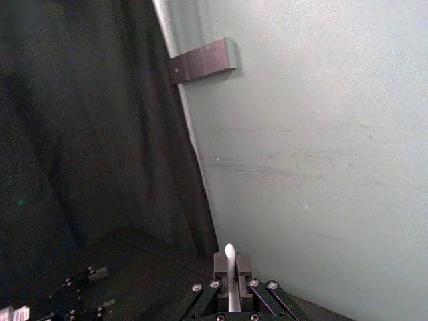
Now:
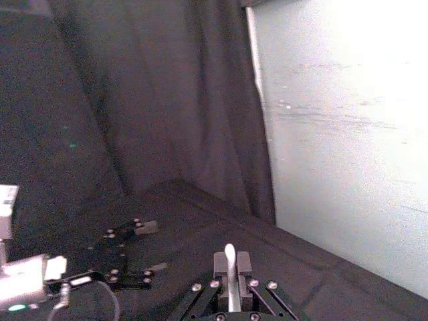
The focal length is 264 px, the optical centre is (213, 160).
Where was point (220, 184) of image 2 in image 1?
[167, 228]
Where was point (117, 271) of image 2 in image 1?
[74, 311]
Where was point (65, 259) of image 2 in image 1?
[28, 308]
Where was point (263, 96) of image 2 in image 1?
[198, 151]
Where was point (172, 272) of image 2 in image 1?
[121, 310]
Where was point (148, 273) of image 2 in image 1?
[101, 309]
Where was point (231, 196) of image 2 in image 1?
[178, 238]
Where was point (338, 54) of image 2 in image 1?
[247, 121]
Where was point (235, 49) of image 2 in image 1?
[172, 114]
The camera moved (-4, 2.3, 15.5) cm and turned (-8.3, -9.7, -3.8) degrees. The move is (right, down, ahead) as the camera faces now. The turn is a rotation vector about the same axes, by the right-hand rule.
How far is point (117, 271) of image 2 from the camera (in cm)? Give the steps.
Match in image 1: (74, 311)
Lens distortion: small
Corrected for the turn = (74, 311) rotated by (8.3, 9.7, 3.8) degrees = (126, 249)
Shift in y = 249 - 271 = -22 px
Pixels from centre = 249 - 160 = 89 px
Depth = (focal length × move down - pixels from centre × move ahead) / shift = (264 × 2.3 - 89 × 15.5) / (-22) = (607.2 - 1379.5) / (-22) = -772.3 / (-22) = 35.1 cm
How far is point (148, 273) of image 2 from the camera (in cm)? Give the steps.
Match in image 1: (101, 309)
Lens distortion: small
Corrected for the turn = (101, 309) rotated by (8.3, 9.7, 3.8) degrees = (149, 250)
Shift in y = 250 - 273 = -23 px
Pixels from centre = 250 - 160 = 90 px
Depth = (focal length × move down - pixels from centre × move ahead) / shift = (264 × 2.3 - 90 × 15.5) / (-23) = (607.2 - 1395) / (-23) = -787.8 / (-23) = 34.3 cm
